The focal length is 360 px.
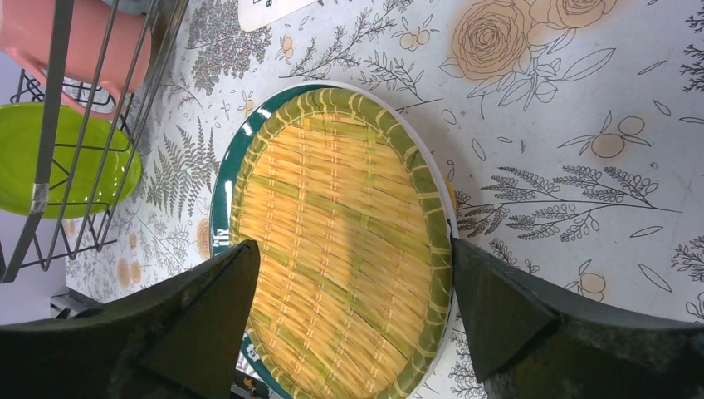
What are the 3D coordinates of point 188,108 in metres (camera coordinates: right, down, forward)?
(-0.169, -0.096, 0.361)

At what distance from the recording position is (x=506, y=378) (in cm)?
9.5

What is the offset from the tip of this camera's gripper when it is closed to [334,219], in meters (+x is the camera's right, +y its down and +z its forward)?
(-0.012, -0.009, 0.063)

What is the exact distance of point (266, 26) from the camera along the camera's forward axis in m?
0.29

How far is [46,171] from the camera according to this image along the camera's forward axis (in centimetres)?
31.2

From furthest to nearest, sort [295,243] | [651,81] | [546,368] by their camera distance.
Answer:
[295,243] > [651,81] > [546,368]

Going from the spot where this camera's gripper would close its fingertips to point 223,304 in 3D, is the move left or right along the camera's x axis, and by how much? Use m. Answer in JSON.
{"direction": "left", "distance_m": 0.040}

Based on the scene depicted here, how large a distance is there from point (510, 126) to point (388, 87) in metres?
0.08

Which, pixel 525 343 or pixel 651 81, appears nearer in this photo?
pixel 525 343

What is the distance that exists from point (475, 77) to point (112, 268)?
528mm

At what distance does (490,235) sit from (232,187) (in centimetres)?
17.8

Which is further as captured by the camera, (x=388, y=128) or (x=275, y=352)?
(x=275, y=352)

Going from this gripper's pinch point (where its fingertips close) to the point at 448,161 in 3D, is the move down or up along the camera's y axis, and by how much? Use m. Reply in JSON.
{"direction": "up", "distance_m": 0.041}

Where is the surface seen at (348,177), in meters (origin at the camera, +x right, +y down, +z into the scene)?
(-0.004, -0.015, 0.201)

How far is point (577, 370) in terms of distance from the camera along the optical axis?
0.209 ft

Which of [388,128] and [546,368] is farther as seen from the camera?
[388,128]

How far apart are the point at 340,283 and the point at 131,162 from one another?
313 mm

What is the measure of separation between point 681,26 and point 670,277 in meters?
0.10

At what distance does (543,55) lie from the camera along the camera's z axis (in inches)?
6.55

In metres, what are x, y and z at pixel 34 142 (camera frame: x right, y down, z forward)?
(-0.317, -0.060, 0.350)

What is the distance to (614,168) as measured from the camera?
151 millimetres

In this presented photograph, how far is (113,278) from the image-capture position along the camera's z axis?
49.2cm

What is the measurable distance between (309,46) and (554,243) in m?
0.20

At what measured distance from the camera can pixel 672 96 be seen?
139 millimetres

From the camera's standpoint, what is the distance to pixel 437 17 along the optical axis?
198 mm

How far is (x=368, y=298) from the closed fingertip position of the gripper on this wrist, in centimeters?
5.7

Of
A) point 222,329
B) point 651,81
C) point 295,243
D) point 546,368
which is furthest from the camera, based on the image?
point 295,243
